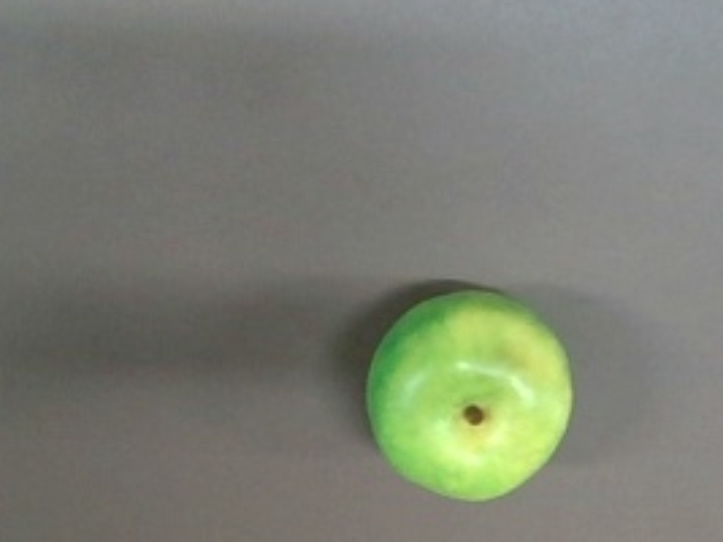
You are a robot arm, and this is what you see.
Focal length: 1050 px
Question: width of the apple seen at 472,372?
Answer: 7.9 centimetres

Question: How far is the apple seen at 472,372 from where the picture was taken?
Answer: 39.7 centimetres

